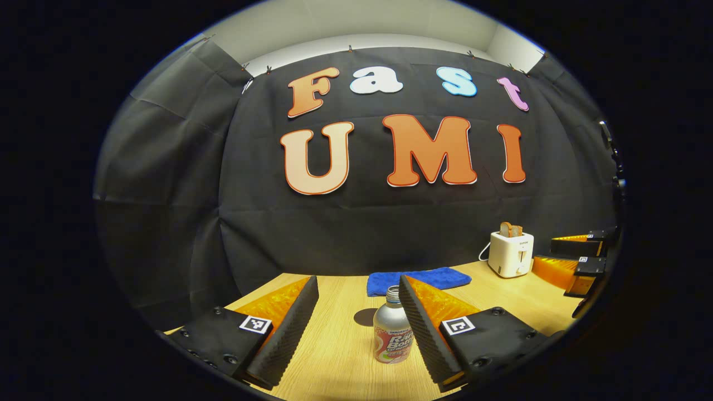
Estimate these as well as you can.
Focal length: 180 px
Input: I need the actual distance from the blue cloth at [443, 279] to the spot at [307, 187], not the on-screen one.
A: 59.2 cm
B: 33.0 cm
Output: A
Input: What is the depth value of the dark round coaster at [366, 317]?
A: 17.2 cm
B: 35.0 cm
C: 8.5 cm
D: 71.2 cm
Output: B
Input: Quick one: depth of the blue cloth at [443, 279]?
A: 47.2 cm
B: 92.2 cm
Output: A
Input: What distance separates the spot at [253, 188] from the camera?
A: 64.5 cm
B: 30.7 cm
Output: A
